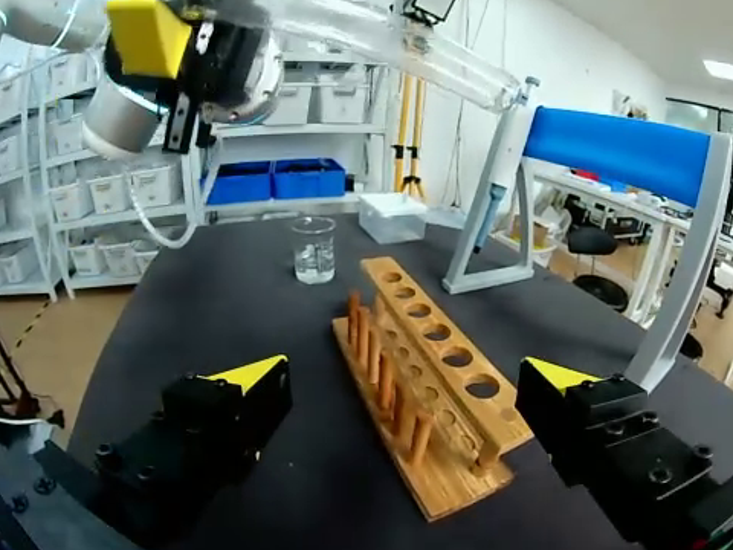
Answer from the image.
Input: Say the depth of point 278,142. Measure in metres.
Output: 2.145
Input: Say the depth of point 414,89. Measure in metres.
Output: 2.060
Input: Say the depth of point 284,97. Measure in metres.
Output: 1.476
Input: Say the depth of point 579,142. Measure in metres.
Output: 0.258
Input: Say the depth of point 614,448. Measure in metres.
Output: 0.047
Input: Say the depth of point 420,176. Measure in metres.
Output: 2.541
